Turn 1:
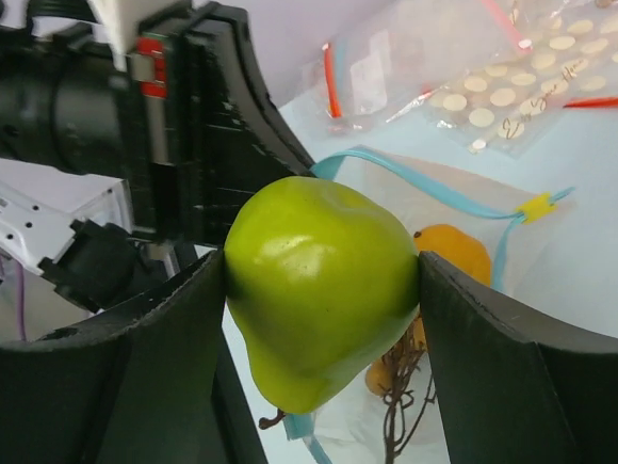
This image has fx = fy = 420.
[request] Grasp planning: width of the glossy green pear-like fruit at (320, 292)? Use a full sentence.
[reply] The estimated width of the glossy green pear-like fruit at (320, 292) is 65 millimeters.
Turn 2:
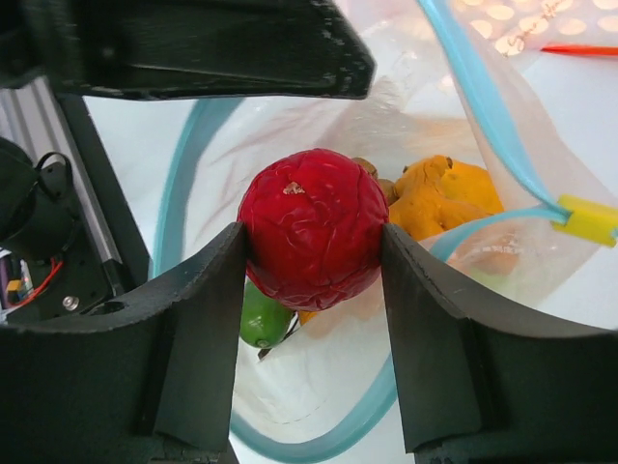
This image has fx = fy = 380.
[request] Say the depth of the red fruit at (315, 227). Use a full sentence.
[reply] The depth of the red fruit at (315, 227) is 125 millimeters.
